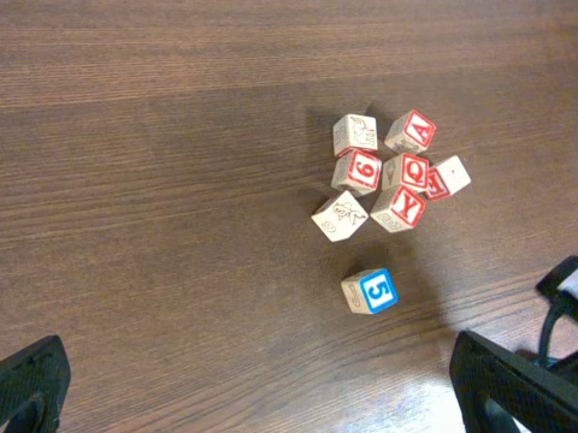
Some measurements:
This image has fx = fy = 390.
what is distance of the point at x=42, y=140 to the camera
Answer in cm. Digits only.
29
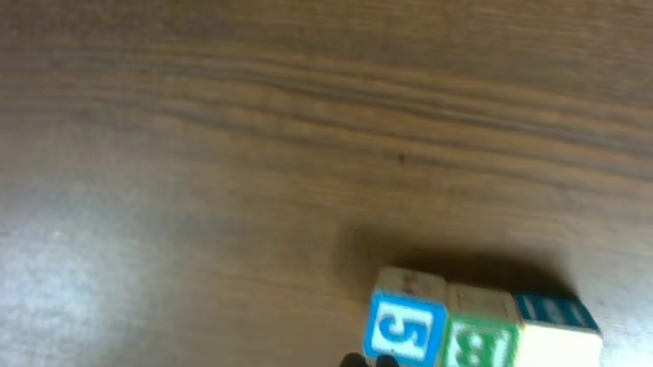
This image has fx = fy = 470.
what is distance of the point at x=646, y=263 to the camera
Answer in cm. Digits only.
19
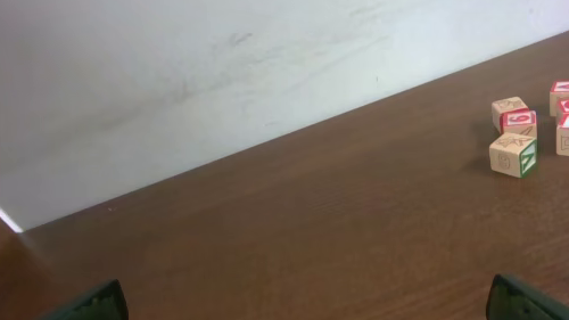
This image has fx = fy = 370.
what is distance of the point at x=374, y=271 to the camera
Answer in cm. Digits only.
32
